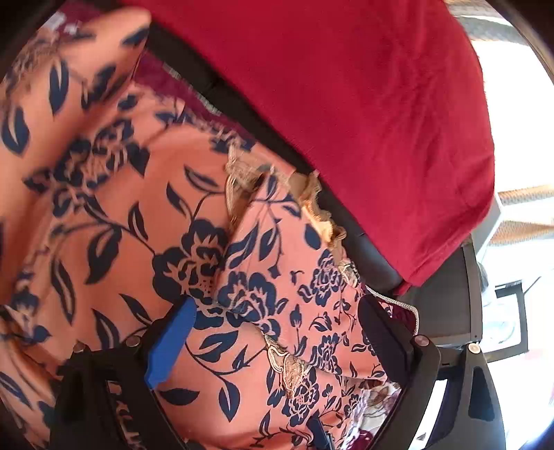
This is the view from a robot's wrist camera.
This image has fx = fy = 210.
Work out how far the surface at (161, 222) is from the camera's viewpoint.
The depth is 11.1cm.
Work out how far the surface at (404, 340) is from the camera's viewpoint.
The depth is 6.4cm.
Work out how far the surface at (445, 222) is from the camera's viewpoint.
The depth is 37.6cm.
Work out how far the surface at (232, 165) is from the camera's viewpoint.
The depth is 15.7cm.
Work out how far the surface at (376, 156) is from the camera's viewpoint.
The depth is 25.1cm.
